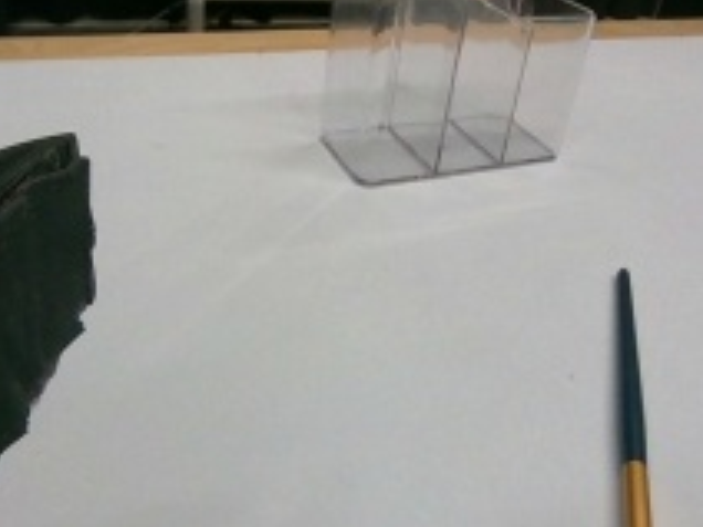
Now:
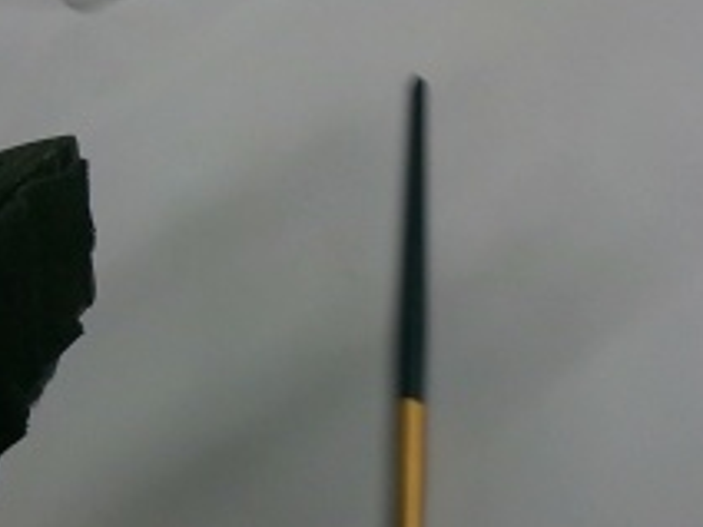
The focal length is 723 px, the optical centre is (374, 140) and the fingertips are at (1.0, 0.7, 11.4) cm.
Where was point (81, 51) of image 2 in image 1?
[357, 207]
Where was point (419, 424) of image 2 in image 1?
[642, 478]
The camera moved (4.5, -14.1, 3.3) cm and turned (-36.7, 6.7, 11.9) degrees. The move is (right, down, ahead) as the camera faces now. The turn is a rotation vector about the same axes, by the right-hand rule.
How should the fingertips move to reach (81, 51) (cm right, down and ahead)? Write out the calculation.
Same point in image 1: (357, 207)
Lens distortion: small
Without the rotation = (357, 207) rotated by (36.7, -6.7, -11.9) degrees = (221, -287)
Disparity in y = -287 - 51 = -338 px
Pixels from centre = -287 - 140 = -427 px
Depth = (focal length · move down - pixels from centre · move ahead) / disparity = (723 · (-14.1) - (-427) · 3.3) / (-338) = (-10194.3 - (-1409.1)) / (-338) = -8785.2 / (-338) = 26.0 cm
Right of the camera = (x - centre x) · depth / focal length = (81 - 374) · 26.0 / 723 = -10.5 cm
Down from the camera = (y - centre y) · depth / focal length = (51 - 140) · 26.0 / 723 = -3.2 cm
Offset = (right, down, depth) - fingertips = (-10.5, -3.2, 26.0) - (1.0, 0.7, 11.4) = (-11.5, -3.9, 14.6) cm
Between the fingers? no
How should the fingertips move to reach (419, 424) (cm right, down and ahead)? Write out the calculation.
Same point in image 1: (642, 478)
Lens distortion: small
Without the rotation = (642, 478) rotated by (36.7, -6.7, -11.9) degrees = (547, -58)
Disparity in y = -58 - 424 = -482 px
Pixels from centre = -58 - 140 = -198 px
Depth = (focal length · move down - pixels from centre · move ahead) / disparity = (723 · (-14.1) - (-198) · 3.3) / (-482) = (-10194.3 - (-653.4)) / (-482) = -9540.9 / (-482) = 19.8 cm
Right of the camera = (x - centre x) · depth / focal length = (419 - 374) · 19.8 / 723 = 1.2 cm
Down from the camera = (y - centre y) · depth / focal length = (424 - 140) · 19.8 / 723 = 7.8 cm
Offset = (right, down, depth) - fingertips = (1.2, 7.8, 19.8) - (1.0, 0.7, 11.4) = (0.2, 7.1, 8.4) cm
Between the fingers? no
